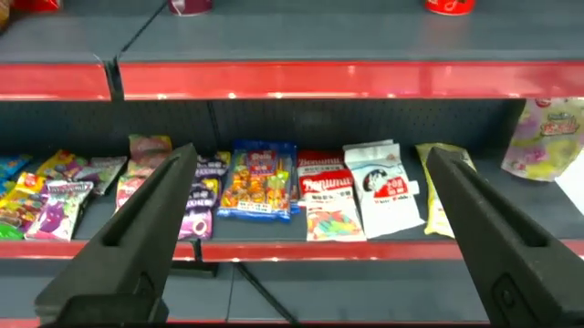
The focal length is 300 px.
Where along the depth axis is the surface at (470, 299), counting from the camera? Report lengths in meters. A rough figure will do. 0.93 m
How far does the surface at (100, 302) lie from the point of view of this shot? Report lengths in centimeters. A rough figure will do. 6 cm
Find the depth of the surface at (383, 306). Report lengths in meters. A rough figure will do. 0.92 m
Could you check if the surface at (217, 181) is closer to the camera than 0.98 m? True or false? True
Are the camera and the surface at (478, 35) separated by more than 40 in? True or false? False
